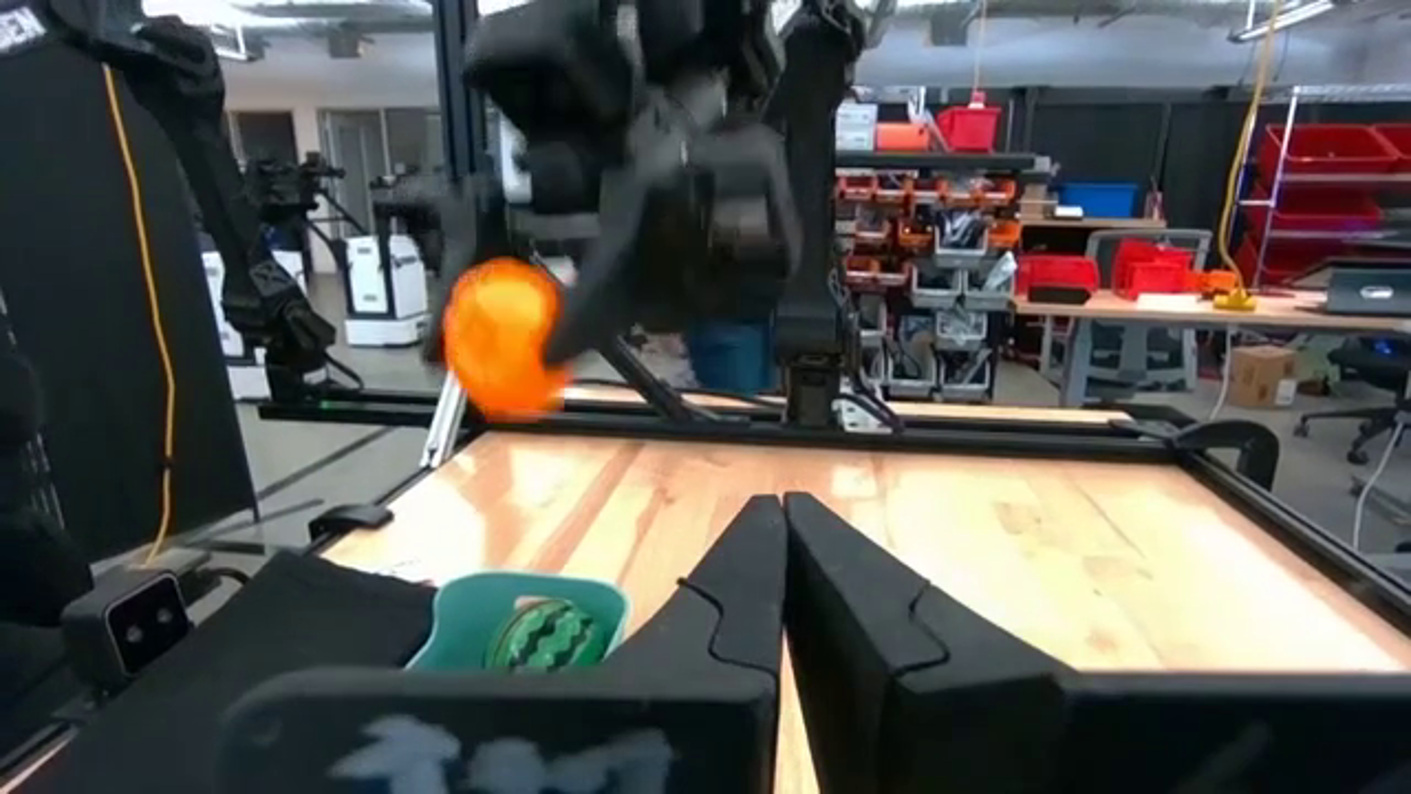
**what sideways direction should the teal container at <472, 607> move in to be centred in the image horizontally? Answer in JSON.**
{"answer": "right"}

**Against the orange ball, is the teal container at <472, 607> nearer to or farther from the camera? Reply closer or farther. Answer in JSON.**
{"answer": "farther"}

**To place the orange ball at the teal container at <472, 607>, would a person move it down or up in the picture? Answer in JSON.**
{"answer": "down"}

